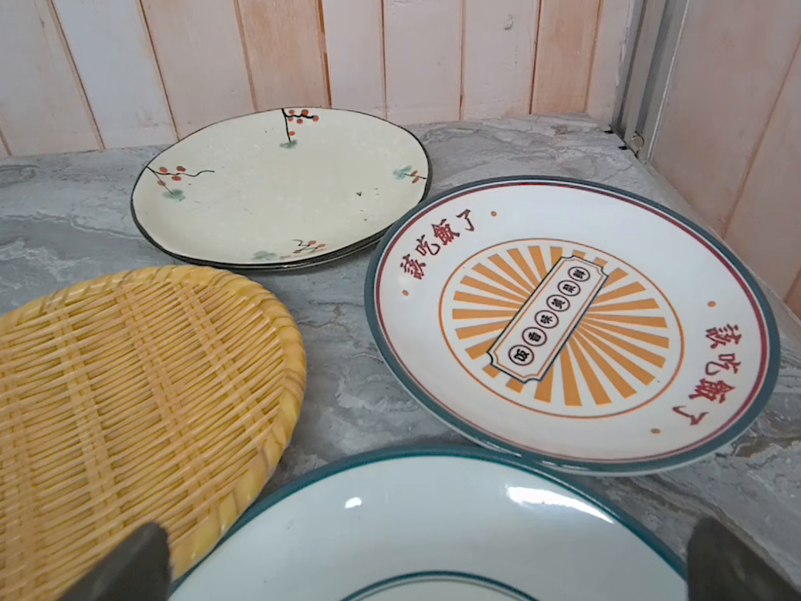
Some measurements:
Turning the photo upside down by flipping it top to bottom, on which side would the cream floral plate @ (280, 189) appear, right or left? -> left
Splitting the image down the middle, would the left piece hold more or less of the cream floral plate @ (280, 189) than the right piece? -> more
